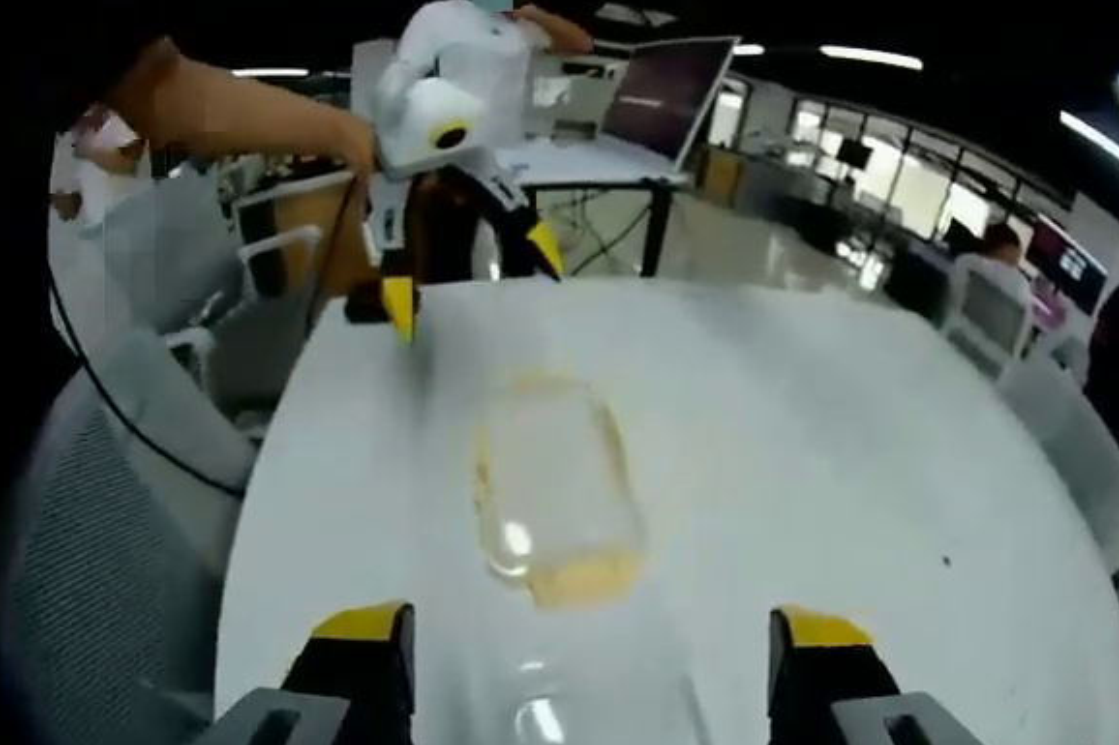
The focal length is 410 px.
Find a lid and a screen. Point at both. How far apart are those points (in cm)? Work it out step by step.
Lid: at (554, 484), depth ≈ 28.5 cm
Screen: at (674, 97), depth ≈ 44.7 cm
Offset across the image ≈ 55.7 cm
Depth offset = 44.7 - 28.5 = 16.2 cm
Distance = sqrt(offset across the image^2 + depth offset^2) = sqrt(55.7^2 + 16.2^2) = 58.0 cm
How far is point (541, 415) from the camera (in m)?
0.33
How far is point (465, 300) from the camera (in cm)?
46.0
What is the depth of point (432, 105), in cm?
18.2
